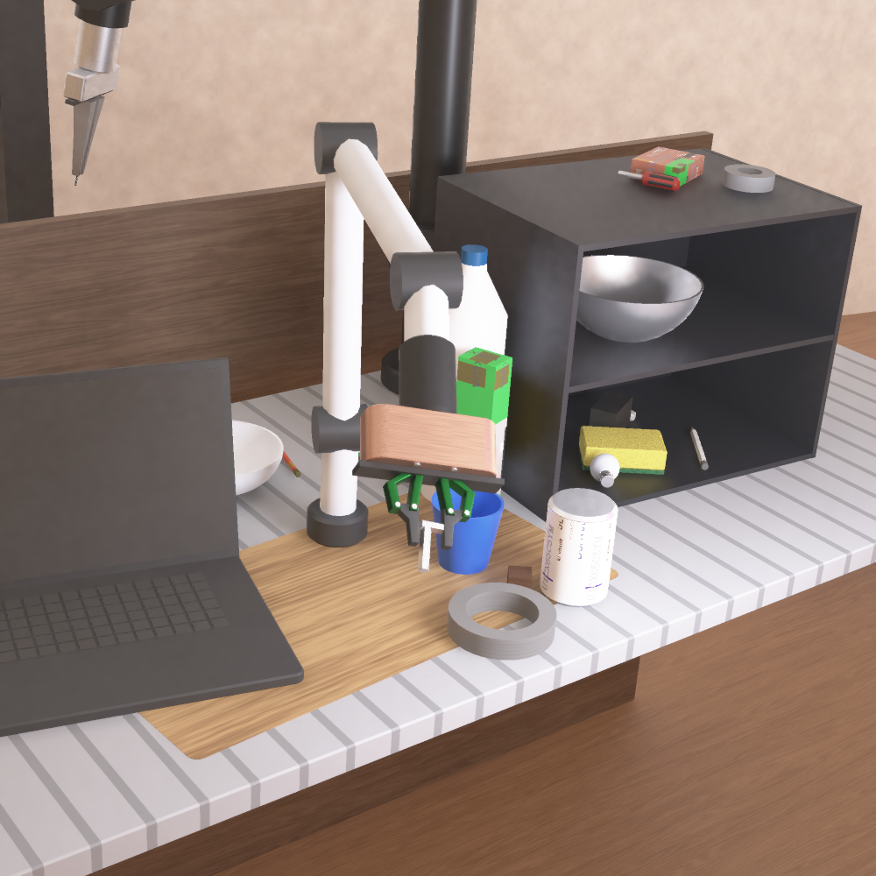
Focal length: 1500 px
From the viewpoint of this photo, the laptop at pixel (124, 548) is 1.59 metres away.
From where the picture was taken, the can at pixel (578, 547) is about 1.58 metres away.
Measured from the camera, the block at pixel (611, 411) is 1.98 metres away.
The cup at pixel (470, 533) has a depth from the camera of 1.63 metres.
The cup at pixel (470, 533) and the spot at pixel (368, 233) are 0.69 metres apart.
